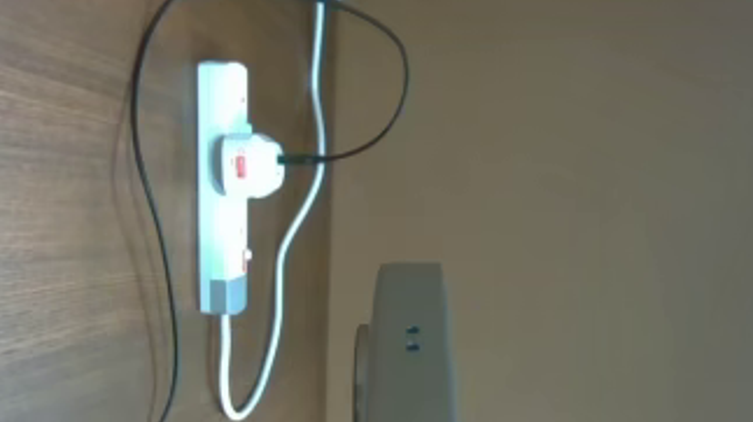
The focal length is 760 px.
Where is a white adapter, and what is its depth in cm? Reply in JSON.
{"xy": [243, 169], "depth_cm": 58.6}
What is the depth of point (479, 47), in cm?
94.6
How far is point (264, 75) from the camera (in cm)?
73.2
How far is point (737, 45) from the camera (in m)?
0.91
